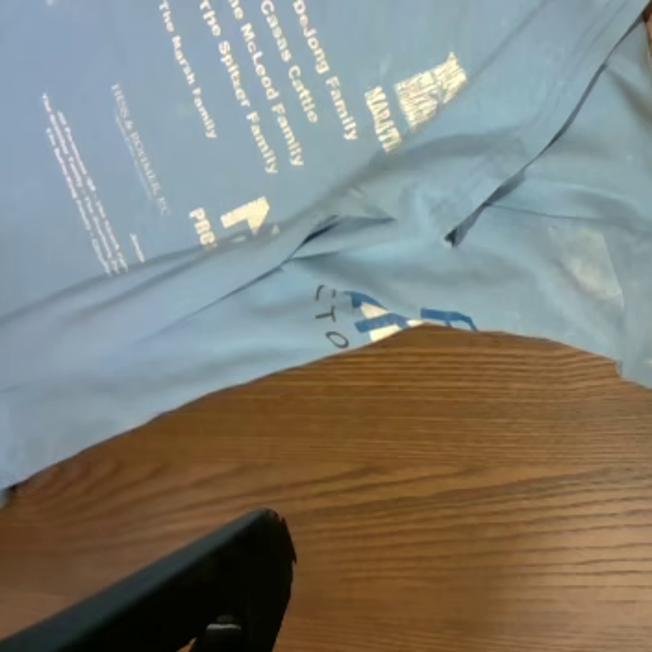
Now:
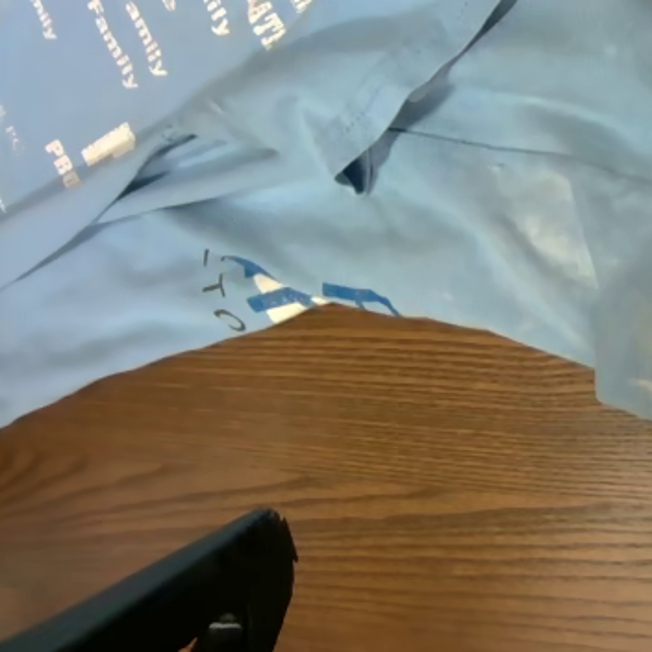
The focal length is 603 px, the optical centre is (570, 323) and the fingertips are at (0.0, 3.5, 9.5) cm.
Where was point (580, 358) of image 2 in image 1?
[607, 352]
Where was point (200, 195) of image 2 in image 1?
[325, 249]
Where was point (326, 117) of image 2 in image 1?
[439, 197]
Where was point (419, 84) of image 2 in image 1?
[508, 177]
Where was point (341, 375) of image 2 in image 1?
[408, 382]
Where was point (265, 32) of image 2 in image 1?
[386, 139]
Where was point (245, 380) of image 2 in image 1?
[326, 390]
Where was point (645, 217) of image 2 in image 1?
out of view
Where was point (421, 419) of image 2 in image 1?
[469, 413]
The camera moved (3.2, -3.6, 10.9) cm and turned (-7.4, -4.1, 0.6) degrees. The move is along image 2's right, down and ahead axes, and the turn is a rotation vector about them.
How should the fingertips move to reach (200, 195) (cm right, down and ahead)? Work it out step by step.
Match in image 1: (325, 249)
Lens distortion: small
With the camera's turn undone = (325, 249) rotated by (7.4, 4.1, -0.6) degrees = (368, 174)
Shift in x = 368 - 200 = 168 px
Pixels from centre = 368 - 570 = -202 px
Depth = (focal length * move right - pixels from centre * move ahead) / shift = (603 * 3.2 - (-202) * 10.9) / 168 = (1929.6 - (-2201.8)) / 168 = 4131.4 / 168 = 24.6 cm
Right of the camera = (x - centre x) * depth / focal length = (200 - 570) * 24.6 / 603 = -15.1 cm
Down from the camera = (y - centre y) * depth / focal length = (195 - 323) * 24.6 / 603 = -5.2 cm
From the fingertips = (right, down, depth) - fingertips = (-15.1, -5.2, 24.6) - (0.0, 3.5, 9.5) = (-15.1, -8.7, 15.1) cm
Is that point where the fingertips would close? no
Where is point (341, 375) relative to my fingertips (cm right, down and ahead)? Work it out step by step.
Match in image 1: (408, 382)
Lens distortion: small
With the camera's turn undone = (408, 382) rotated by (7.4, 4.1, -0.6) degrees = (454, 305)
Shift in x = 454 - 341 = 113 px
Pixels from centre = 454 - 570 = -116 px
Depth = (focal length * move right - pixels from centre * move ahead) / shift = (603 * 3.2 - (-116) * 10.9) / 113 = (1929.6 - (-1264.4)) / 113 = 3194 / 113 = 28.3 cm
Right of the camera = (x - centre x) * depth / focal length = (341 - 570) * 28.3 / 603 = -10.7 cm
Down from the camera = (y - centre y) * depth / focal length = (375 - 323) * 28.3 / 603 = 2.4 cm
From the fingertips = (right, down, depth) - fingertips = (-10.7, 2.4, 28.3) - (0.0, 3.5, 9.5) = (-10.7, -1.1, 18.8) cm
Is that point where the fingertips would close? no
